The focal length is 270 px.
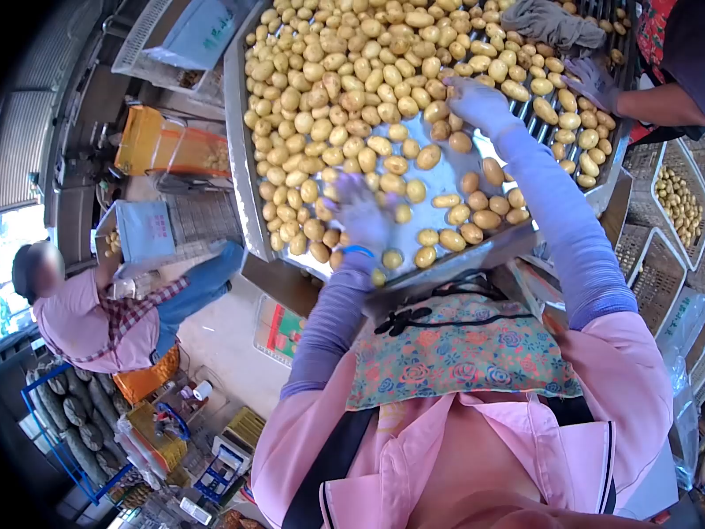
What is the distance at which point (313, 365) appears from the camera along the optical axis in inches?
14.19

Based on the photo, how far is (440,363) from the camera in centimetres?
23.6

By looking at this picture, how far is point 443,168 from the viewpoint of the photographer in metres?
0.501

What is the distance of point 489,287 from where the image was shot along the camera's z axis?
1.435 ft

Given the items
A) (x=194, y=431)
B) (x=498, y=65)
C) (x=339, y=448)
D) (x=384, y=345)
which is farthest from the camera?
(x=194, y=431)

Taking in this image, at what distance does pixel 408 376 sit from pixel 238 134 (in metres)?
0.610

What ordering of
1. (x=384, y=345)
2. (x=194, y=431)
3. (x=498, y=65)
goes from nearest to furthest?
(x=384, y=345), (x=498, y=65), (x=194, y=431)

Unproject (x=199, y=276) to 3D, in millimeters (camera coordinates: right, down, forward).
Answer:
(-802, 61, 1244)

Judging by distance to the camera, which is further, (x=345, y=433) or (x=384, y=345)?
(x=384, y=345)

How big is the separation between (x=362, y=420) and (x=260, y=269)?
2.469ft

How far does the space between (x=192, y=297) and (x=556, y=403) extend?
1.442m

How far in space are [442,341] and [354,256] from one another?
0.248 meters

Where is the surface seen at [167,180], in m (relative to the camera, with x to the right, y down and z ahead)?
(-0.765, -0.334, 0.876)

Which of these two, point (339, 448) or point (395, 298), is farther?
point (395, 298)

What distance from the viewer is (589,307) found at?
199 millimetres

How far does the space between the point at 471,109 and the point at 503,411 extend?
0.393 metres

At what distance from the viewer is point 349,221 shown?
0.517 meters

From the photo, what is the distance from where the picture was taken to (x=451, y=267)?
0.492 m

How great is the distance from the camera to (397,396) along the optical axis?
21.6 cm

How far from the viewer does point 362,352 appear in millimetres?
316

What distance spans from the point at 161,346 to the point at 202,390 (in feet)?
4.707

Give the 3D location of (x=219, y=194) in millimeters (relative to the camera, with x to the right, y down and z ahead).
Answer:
(-804, -407, 1436)

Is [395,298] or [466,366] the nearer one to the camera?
[466,366]
